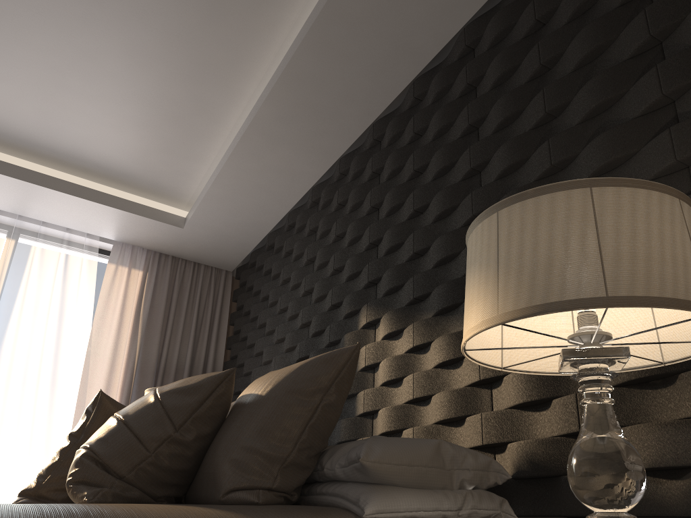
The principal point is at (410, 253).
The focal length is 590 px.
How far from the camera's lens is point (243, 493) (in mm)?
1569

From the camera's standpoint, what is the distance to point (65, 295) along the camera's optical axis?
4.20 meters

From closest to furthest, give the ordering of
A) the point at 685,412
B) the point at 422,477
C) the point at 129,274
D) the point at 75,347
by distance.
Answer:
the point at 685,412
the point at 422,477
the point at 75,347
the point at 129,274

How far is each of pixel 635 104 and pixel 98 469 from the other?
179 centimetres

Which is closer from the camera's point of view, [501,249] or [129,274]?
[501,249]

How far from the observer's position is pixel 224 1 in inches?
104

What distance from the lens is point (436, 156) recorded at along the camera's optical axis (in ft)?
8.11

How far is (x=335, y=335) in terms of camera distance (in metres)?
2.97

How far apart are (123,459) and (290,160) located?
212 centimetres

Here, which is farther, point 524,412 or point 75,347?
point 75,347

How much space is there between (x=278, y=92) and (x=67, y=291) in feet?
8.00

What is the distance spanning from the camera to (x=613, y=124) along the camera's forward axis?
171 centimetres

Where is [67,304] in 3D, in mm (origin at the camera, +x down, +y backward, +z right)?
(362, -4173, -2416)

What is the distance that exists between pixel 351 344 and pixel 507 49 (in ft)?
4.81

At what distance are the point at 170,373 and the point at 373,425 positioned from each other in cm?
256

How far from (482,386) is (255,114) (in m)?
1.92

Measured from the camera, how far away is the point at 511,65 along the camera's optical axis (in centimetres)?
216

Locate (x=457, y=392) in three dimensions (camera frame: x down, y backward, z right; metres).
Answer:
(0.47, -2.01, 0.16)

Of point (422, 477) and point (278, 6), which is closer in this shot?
point (422, 477)

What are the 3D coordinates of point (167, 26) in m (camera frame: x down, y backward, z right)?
(-1.06, -2.77, -1.14)

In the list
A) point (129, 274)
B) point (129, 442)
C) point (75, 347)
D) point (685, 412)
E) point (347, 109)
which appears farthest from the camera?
point (129, 274)

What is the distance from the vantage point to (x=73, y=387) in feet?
13.3

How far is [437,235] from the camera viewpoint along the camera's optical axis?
238cm
